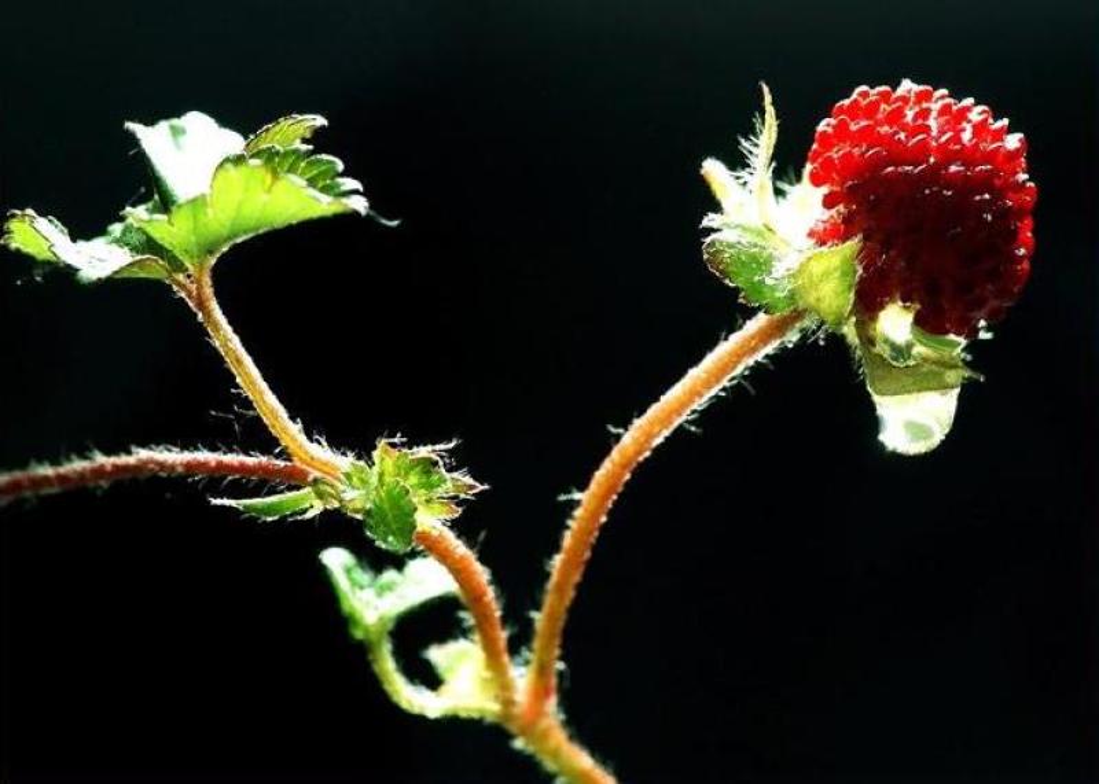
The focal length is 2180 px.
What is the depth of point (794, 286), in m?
0.096
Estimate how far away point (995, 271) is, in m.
0.099
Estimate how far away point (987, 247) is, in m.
0.099
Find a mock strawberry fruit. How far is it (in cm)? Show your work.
Location: (926, 205)
Edges: (857, 89), (995, 320)
Apparent size = √((995 − 857)² + (320 − 89)²) = 269 px
Physical size ≈ 1.2 cm
Depth = focal length × physical size / apparent size = 2180 × 1.2 / 269 = 9.7 cm
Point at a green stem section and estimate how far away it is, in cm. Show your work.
Location: (256, 379)
Edges: (187, 283), (333, 478)
Apparent size = √((333 − 187)² + (478 − 283)²) = 244 px
Physical size ≈ 1.1 cm
Depth = focal length × physical size / apparent size = 2180 × 1.1 / 244 = 9.8 cm
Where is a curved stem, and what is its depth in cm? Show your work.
Location: (621, 474)
Edges: (522, 710), (758, 315)
Apparent size = √((758 − 522)² + (710 − 315)²) = 460 px
Physical size ≈ 2.1 cm
Depth = focal length × physical size / apparent size = 2180 × 2.1 / 460 = 10.0 cm
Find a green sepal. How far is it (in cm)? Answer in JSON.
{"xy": [910, 378], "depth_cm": 9.9}
